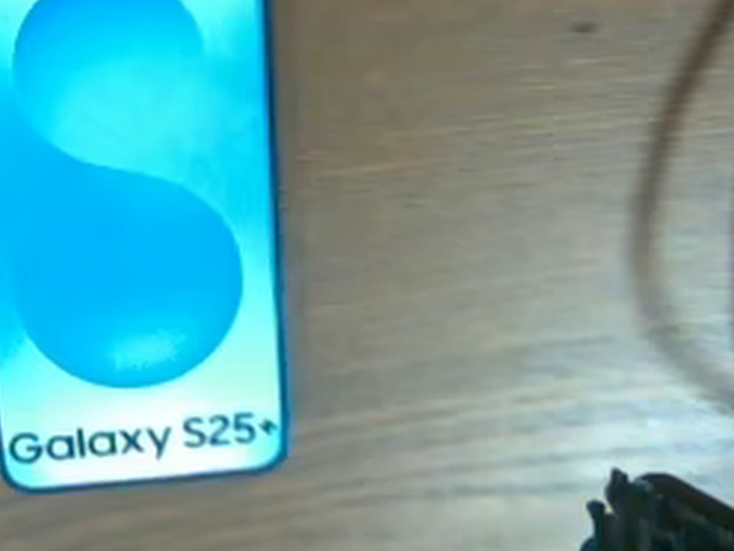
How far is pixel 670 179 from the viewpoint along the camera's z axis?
26.5cm

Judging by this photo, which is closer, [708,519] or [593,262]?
[708,519]

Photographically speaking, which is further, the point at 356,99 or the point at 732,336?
the point at 732,336

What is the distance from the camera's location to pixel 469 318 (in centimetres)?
26.5

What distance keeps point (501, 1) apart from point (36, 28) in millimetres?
111

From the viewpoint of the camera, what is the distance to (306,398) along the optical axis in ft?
0.855

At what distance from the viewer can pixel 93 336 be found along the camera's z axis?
230 millimetres

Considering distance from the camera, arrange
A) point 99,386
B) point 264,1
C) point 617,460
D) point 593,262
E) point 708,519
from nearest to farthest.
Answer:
point 708,519
point 264,1
point 99,386
point 593,262
point 617,460

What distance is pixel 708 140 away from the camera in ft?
0.867

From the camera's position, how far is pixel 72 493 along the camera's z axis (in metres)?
0.253

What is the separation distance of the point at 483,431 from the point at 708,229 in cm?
7.9

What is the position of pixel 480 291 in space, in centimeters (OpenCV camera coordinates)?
(2.8, 0.4, 26.3)

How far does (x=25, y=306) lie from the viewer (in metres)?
0.223

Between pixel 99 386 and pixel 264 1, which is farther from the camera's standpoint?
pixel 99 386

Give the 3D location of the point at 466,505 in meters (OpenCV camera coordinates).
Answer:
(0.025, 0.063, 0.284)

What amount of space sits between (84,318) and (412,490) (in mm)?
105

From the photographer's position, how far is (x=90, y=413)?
0.777 feet

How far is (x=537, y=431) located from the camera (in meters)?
0.282

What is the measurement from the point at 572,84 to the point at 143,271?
11.6 cm

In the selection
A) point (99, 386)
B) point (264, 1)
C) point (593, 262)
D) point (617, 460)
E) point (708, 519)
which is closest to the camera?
point (708, 519)

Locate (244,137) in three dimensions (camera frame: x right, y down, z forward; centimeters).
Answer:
(-2.9, -3.2, 22.2)

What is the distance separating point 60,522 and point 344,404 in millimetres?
83
